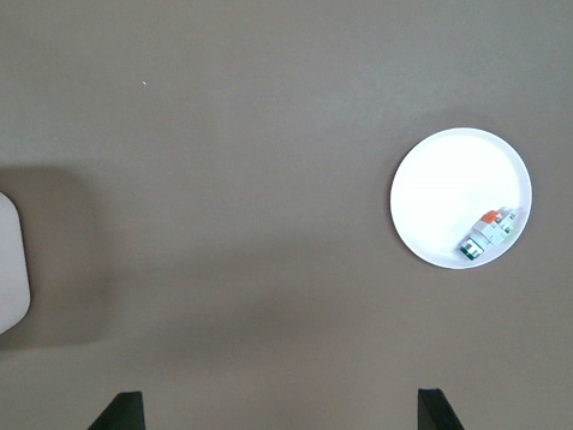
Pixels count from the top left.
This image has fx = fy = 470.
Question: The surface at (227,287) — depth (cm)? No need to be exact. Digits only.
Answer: 65

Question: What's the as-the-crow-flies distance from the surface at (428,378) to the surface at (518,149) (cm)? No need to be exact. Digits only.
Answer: 34

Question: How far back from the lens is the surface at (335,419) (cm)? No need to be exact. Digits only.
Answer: 66

